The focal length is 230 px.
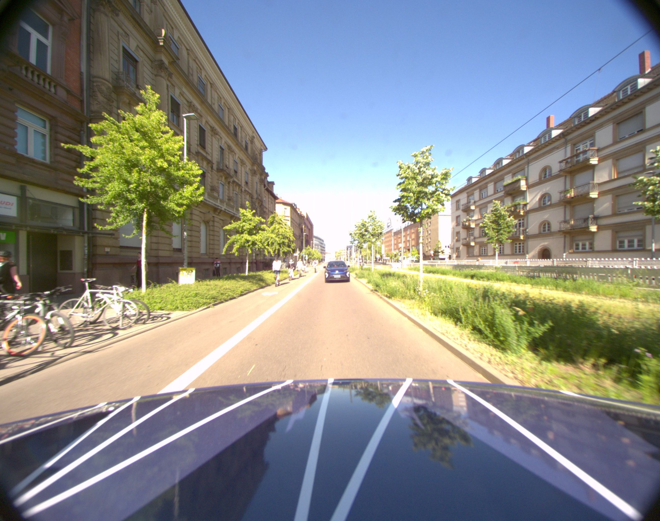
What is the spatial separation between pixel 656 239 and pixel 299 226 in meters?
65.8

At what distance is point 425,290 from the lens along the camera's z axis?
765 centimetres

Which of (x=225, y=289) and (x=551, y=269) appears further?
(x=551, y=269)

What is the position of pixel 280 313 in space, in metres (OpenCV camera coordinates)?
(-1.66, 1.66, 7.63)

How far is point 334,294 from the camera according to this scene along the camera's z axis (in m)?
11.7

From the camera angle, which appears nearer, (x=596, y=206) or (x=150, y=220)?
(x=150, y=220)

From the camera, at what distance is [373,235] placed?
60.9 feet

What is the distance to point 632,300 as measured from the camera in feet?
30.1

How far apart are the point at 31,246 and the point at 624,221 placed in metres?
38.2

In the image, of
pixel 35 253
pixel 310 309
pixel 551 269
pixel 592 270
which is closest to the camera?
pixel 310 309

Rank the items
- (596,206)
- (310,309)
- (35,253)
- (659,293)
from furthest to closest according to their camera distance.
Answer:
1. (596,206)
2. (659,293)
3. (35,253)
4. (310,309)

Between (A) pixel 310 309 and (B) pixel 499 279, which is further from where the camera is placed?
(B) pixel 499 279

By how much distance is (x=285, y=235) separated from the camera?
2680cm

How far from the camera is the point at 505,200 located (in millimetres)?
33610

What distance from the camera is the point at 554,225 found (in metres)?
25.9

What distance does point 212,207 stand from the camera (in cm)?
2021

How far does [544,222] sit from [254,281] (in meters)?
33.0

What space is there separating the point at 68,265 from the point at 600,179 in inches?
1526

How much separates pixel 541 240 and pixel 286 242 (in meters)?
30.2

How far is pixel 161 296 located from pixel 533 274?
69.9ft

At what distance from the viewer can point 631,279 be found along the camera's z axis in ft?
35.1

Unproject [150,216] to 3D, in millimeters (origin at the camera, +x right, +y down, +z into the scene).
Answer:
(-7222, -1875, 9245)

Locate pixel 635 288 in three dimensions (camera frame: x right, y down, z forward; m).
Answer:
(13.89, 1.14, 10.57)
